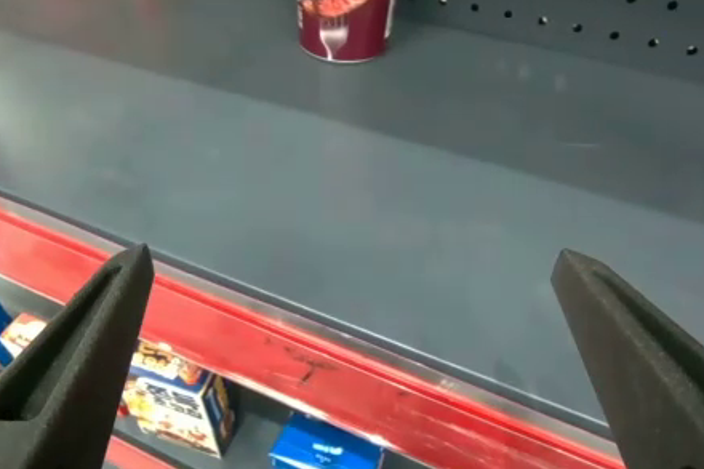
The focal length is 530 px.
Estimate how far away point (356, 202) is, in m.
0.30
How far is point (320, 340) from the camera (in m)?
0.25
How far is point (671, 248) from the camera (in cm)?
28.4
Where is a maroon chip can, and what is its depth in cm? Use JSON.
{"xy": [344, 18], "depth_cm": 36.6}
